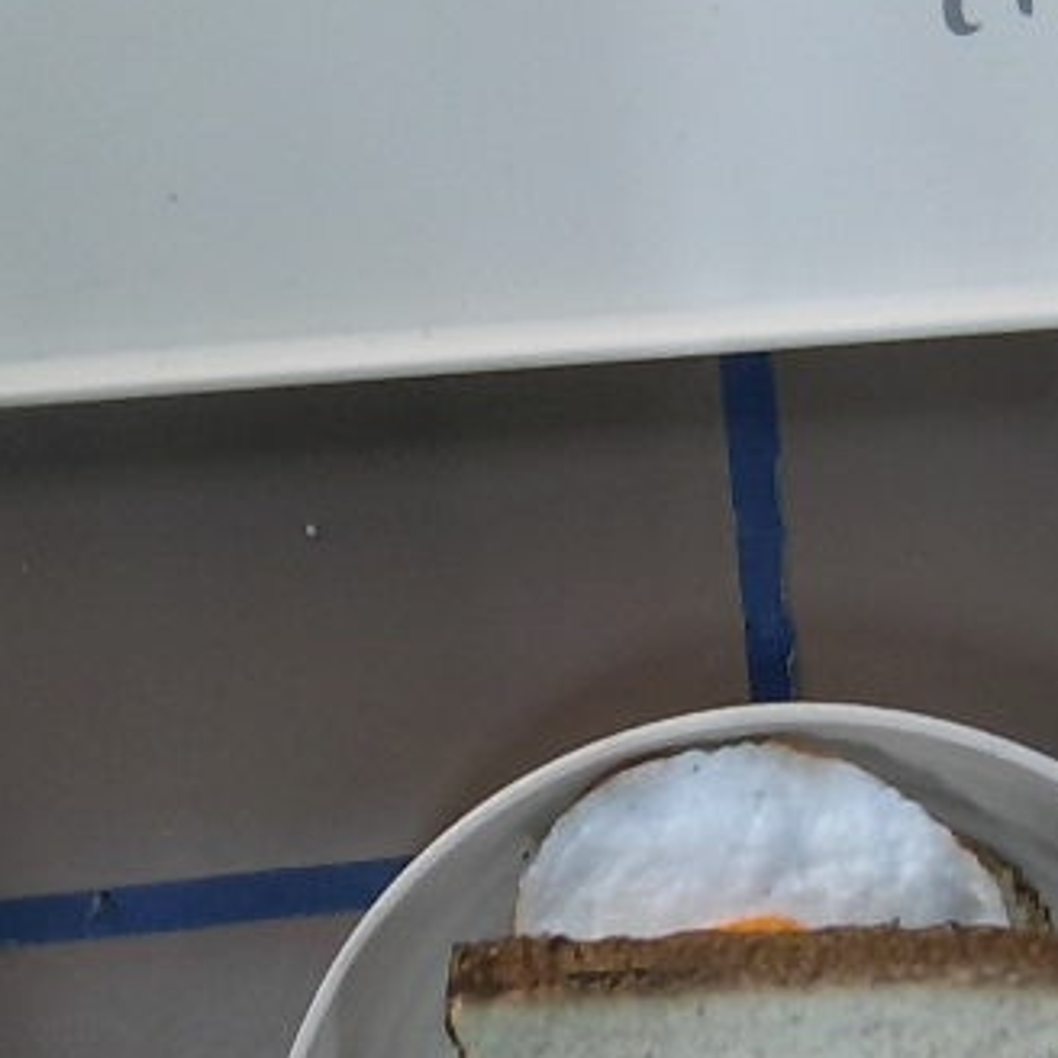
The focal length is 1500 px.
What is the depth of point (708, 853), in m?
0.265
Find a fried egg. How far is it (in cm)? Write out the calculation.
Location: (762, 833)
Endpoints: (540, 845), (949, 830)
Apparent size = √((949 − 540)² + (845 − 830)²) = 409 px
Real size ≈ 7.2 cm
Distance = focal length × real size / apparent size = 1500 × 7.2 / 409 = 26.4 cm
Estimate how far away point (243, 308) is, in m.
0.286
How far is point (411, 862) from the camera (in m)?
0.297
